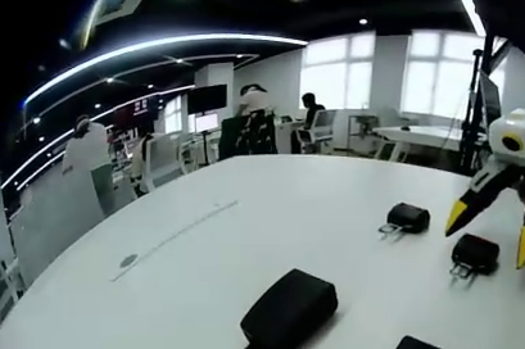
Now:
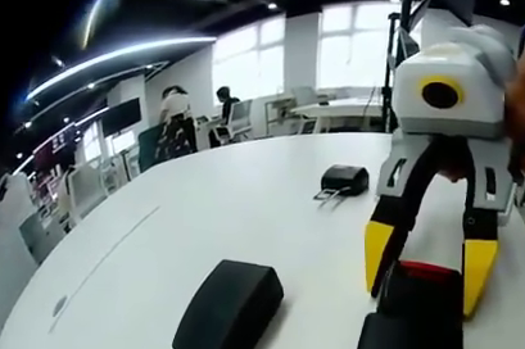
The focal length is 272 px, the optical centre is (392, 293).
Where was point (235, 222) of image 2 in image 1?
[308, 234]
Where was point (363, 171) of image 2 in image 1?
[426, 213]
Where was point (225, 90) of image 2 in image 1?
[310, 96]
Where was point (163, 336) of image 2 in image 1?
[229, 314]
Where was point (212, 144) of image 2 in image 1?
[293, 145]
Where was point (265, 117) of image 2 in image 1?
[347, 129]
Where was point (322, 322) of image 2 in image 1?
[365, 334]
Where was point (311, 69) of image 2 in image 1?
[396, 91]
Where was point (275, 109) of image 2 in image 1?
[358, 124]
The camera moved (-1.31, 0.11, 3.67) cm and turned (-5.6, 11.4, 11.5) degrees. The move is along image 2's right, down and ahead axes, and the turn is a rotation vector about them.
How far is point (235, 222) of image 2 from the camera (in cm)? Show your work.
Match in image 1: (308, 234)
Lens distortion: too large to triangulate
Depth by eye: about 25.3 cm
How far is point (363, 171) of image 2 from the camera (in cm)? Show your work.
Match in image 1: (426, 213)
Lens distortion: too large to triangulate
Depth by eye: about 30.4 cm
